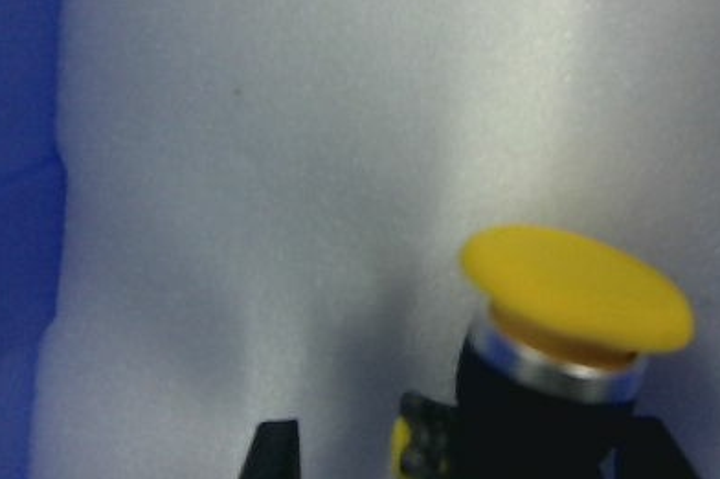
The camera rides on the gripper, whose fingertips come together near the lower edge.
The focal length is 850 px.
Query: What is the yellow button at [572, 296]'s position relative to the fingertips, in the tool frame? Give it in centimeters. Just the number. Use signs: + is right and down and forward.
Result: [1.8, -3.6, -1.2]
